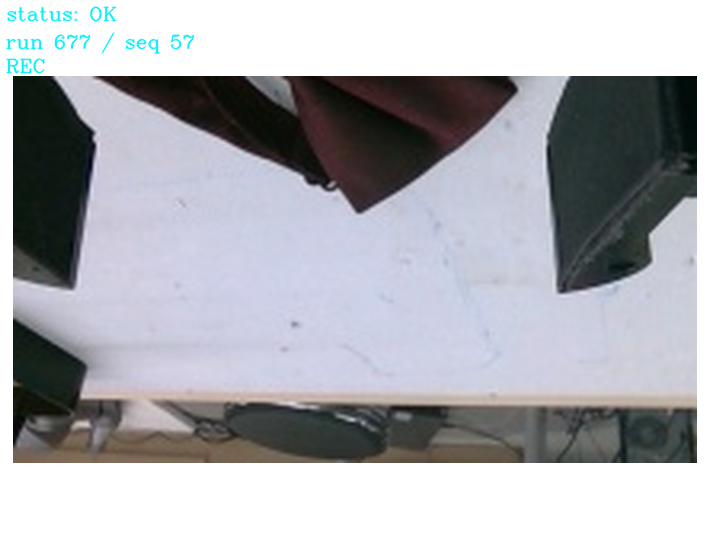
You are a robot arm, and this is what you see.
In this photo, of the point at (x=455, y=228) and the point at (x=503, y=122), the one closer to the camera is the point at (x=503, y=122).
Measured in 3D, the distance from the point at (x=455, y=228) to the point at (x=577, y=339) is 4.0 inches.
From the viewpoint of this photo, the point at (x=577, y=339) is 12.1 inches away.
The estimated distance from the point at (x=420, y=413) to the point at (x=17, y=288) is 76.7 inches.
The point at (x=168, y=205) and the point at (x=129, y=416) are 105.0 inches apart.
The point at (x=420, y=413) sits 86.9 inches from the camera.
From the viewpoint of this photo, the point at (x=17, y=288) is 13.8 inches away.
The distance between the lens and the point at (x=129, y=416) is 107.6 inches.
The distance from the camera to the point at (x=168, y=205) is 10.3 inches.
